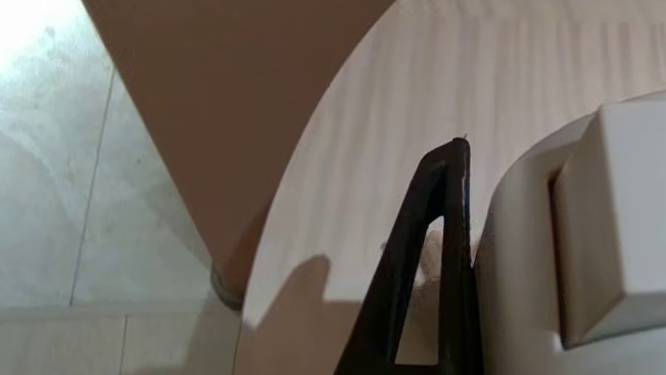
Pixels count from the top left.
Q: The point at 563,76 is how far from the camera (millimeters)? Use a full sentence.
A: The camera is separated from the point at 563,76 by 301 millimeters.
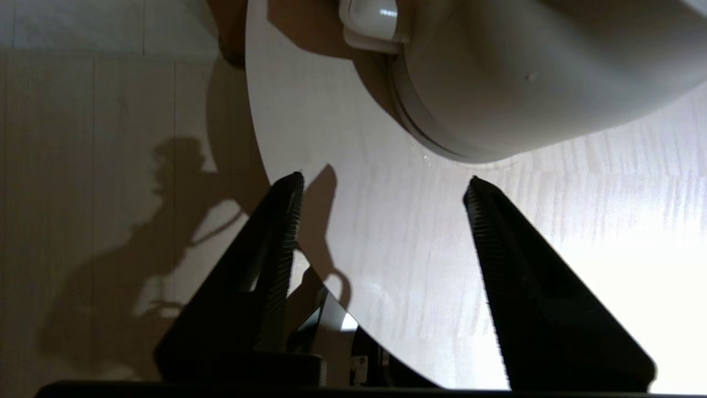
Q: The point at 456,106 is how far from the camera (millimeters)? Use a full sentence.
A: The camera is separated from the point at 456,106 by 202 millimeters.
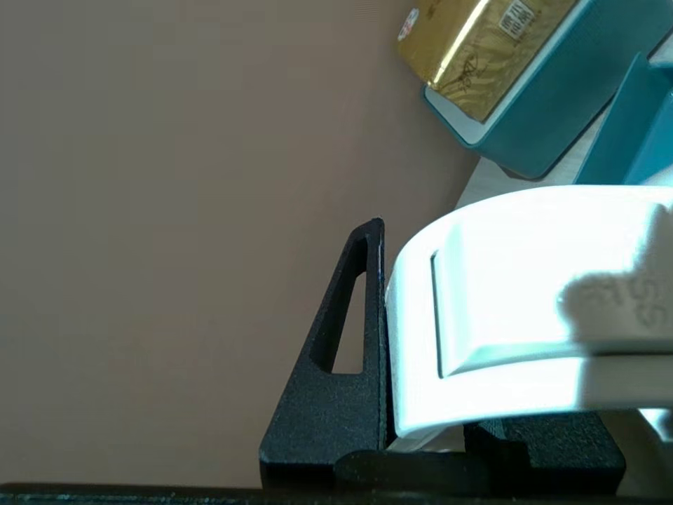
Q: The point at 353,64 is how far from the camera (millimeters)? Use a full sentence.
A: The camera is separated from the point at 353,64 by 411 millimeters.
